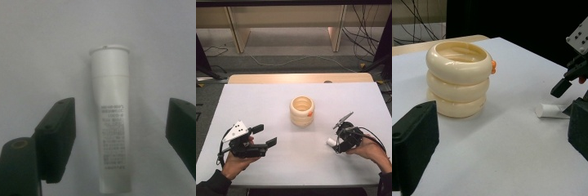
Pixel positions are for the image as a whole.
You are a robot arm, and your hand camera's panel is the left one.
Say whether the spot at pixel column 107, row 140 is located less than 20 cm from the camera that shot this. yes
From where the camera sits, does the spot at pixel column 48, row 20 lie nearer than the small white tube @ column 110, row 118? no
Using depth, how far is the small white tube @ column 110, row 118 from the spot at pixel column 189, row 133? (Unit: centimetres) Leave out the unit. 4.6
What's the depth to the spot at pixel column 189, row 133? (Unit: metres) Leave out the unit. 0.076
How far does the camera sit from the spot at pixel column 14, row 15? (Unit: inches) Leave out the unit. 5.5
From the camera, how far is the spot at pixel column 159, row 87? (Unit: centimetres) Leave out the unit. 13.3
